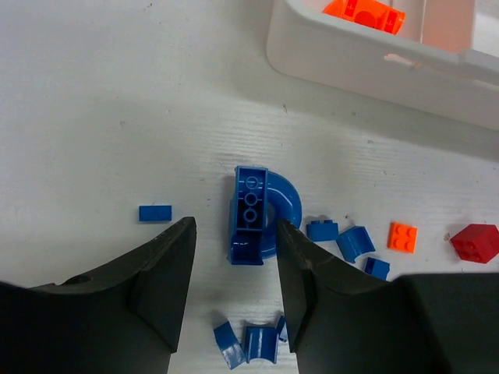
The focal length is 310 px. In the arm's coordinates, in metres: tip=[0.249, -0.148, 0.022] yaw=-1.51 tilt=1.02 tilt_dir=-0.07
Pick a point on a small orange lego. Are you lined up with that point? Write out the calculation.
Small orange lego: pixel (402, 234)
Where the gripper would land if lowered straight down: (239, 224)
Gap right in the image: about 0.103 m
Gap up in the image: about -0.006 m
Image right, in the arm's axes = (cos(yaw), sin(yaw)) = (cos(-1.51), sin(-1.51)) = (0.061, -0.998)
Image up, in the arm's axes = (-sin(yaw), cos(yaw)) = (0.998, 0.061)
Move = gap right * image right + gap up * image up = 0.103 * (0.061, -0.998) + (-0.006) * (0.998, 0.061) = (0.000, -0.103) m
New position = tip + move = (0.249, -0.148) + (0.000, -0.103) = (0.249, -0.251) m
Length of the move = sqrt(0.000^2 + (-0.103)^2) = 0.103 m
Lined up (within 0.02 m)? 0.103 >= 0.02, so no
